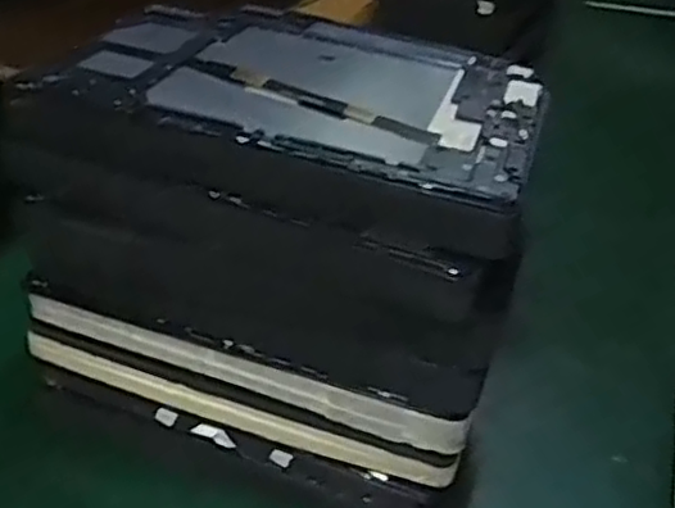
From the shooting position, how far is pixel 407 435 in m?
0.40

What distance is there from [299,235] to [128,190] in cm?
8.9

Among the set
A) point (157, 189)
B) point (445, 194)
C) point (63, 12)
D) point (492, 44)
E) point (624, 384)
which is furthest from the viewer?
point (63, 12)

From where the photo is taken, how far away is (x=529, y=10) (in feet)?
3.32

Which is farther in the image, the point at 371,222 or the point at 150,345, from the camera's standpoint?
the point at 150,345

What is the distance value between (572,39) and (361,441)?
1.09 metres

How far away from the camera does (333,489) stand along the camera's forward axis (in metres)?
0.43

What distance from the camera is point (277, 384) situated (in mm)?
410

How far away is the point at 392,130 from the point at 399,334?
0.315 feet

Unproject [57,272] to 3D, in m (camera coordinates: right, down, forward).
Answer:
(-0.145, 0.010, 0.420)

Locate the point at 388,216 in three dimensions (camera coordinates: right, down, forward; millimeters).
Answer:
(21, -16, 346)

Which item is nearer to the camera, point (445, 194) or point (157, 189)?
point (445, 194)

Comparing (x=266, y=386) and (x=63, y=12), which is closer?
(x=266, y=386)

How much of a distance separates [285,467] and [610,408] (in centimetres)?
22.0

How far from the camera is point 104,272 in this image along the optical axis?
0.41 meters

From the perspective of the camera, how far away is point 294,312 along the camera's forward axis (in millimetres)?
380

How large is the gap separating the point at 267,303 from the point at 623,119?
1105 mm

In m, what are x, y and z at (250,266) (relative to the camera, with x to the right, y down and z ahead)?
(-0.040, 0.006, 0.377)

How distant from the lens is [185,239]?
1.267ft

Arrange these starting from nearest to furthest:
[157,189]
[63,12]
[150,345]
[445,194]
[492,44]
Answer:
[445,194], [157,189], [150,345], [492,44], [63,12]

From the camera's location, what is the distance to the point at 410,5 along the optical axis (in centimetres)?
94.0

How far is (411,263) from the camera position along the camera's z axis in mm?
350

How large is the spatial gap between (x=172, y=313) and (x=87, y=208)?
0.07m
